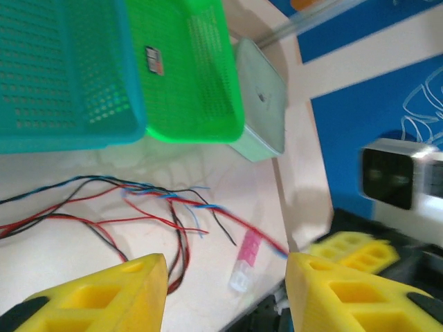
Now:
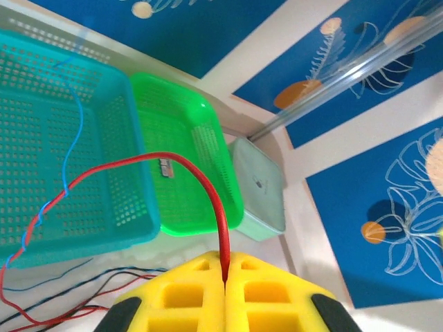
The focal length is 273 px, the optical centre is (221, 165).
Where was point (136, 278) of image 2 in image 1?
[115, 187]
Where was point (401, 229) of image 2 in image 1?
hidden
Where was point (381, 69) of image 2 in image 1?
out of view
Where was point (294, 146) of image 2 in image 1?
[303, 61]
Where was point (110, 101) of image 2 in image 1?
out of view
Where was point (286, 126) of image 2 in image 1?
[298, 36]
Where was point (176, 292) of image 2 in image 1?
on the gripper
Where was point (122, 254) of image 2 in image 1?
[98, 159]
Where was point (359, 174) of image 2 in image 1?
[373, 99]
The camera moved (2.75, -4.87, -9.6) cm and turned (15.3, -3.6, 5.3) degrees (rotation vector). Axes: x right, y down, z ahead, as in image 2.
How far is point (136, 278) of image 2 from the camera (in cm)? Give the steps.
Match in image 1: (115, 187)
Lens distortion: small
Without the rotation = (115, 187) rotated by (-15.3, 3.6, -5.3) degrees = (134, 272)
Parallax in y = 272 − 278 = -6 px, too small to triangulate
Estimated depth ≈ 49.7 cm
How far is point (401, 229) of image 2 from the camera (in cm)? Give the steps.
Match in image 1: hidden, so can't triangulate
Estimated depth ≈ 73.2 cm
